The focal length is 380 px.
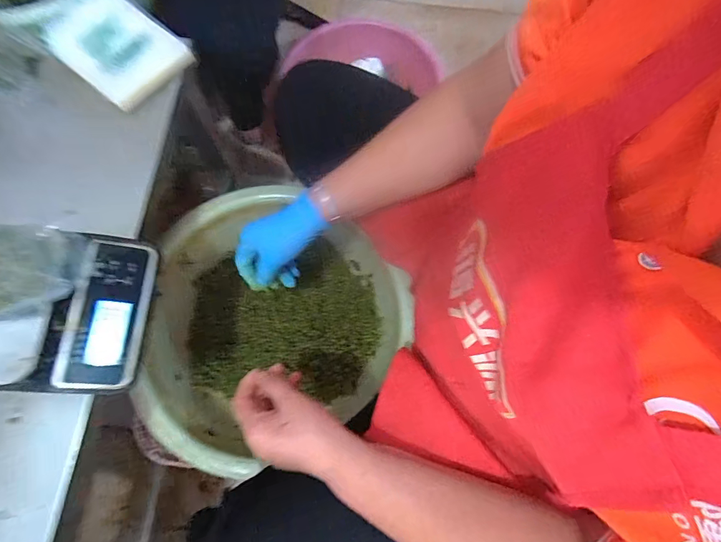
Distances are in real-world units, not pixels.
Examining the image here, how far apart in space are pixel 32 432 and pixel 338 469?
297 mm

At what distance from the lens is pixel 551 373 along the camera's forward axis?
0.717ft

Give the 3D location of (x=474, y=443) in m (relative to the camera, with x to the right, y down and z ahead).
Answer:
(0.104, 0.158, 0.352)

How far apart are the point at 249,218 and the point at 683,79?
0.520 m

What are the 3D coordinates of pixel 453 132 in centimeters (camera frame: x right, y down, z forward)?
(8.8, -13.1, 36.4)

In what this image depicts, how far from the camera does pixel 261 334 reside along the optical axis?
1.948ft

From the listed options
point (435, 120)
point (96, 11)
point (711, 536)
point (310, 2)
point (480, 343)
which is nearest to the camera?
point (711, 536)

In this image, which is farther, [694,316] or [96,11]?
[96,11]

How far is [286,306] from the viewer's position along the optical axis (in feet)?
2.032

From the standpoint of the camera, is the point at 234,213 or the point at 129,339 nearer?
the point at 129,339

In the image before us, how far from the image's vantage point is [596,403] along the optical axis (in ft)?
0.641

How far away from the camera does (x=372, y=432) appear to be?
0.380m

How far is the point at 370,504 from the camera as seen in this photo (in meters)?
0.307

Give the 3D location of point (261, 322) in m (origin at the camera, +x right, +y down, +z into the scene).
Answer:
(-0.156, 0.080, 0.602)

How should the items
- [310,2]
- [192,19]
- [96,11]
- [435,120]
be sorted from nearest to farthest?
1. [435,120]
2. [96,11]
3. [192,19]
4. [310,2]

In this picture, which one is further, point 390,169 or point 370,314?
point 370,314

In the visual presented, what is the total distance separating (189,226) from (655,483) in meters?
0.547

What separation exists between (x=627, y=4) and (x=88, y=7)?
575 mm

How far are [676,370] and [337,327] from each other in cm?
47.0

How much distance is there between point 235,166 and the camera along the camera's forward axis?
910 millimetres

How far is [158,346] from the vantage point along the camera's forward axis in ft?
1.845

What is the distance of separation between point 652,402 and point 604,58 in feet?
0.561

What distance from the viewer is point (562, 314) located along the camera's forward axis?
216 millimetres
